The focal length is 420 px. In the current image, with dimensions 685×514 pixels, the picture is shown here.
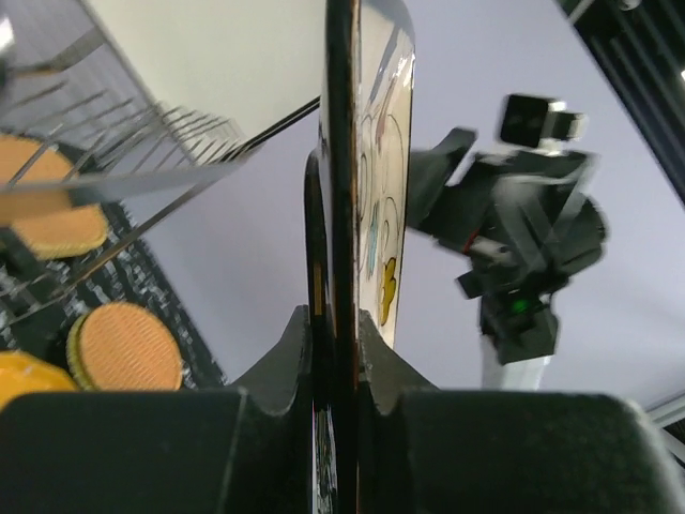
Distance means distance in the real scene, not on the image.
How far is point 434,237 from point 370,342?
23.0 cm

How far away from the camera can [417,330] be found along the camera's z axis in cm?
84.8

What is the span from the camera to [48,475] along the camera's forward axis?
0.098 feet

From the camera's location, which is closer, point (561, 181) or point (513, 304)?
point (561, 181)

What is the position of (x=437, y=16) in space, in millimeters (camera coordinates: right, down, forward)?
(179, -470, 796)

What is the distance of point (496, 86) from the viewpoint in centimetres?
78.6

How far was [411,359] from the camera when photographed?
0.855m

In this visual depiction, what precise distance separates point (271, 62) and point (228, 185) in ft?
1.628

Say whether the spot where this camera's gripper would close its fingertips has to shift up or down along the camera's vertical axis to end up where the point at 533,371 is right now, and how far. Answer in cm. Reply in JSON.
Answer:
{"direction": "down", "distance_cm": 9.7}

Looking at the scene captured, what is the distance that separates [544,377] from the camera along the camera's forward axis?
0.814 m

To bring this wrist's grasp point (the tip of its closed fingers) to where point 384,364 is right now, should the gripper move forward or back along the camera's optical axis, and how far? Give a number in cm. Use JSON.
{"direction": "back", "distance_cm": 5.9}

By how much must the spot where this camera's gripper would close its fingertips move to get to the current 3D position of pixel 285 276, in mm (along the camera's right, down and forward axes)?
(-122, 14, 730)

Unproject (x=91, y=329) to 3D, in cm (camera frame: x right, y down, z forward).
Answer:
(-36.2, 9.8, 59.2)

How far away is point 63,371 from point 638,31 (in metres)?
2.776

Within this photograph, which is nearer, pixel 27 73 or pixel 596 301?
pixel 27 73

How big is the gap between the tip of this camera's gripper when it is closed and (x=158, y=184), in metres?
0.203

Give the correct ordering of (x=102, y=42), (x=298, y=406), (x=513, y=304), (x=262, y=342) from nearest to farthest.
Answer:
(x=298, y=406)
(x=513, y=304)
(x=102, y=42)
(x=262, y=342)

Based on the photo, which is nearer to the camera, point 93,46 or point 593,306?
point 93,46

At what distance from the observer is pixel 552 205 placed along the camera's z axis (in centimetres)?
28.8

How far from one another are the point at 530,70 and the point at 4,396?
93.4cm

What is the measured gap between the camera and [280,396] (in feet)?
0.229

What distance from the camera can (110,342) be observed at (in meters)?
0.619

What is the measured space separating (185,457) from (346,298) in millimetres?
68

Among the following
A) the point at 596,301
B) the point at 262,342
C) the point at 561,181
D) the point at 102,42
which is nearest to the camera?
the point at 561,181

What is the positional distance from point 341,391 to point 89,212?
2.508 ft

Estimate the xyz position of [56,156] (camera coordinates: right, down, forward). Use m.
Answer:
(-0.498, -0.180, 0.714)

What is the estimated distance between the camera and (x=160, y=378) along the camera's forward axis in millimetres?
659
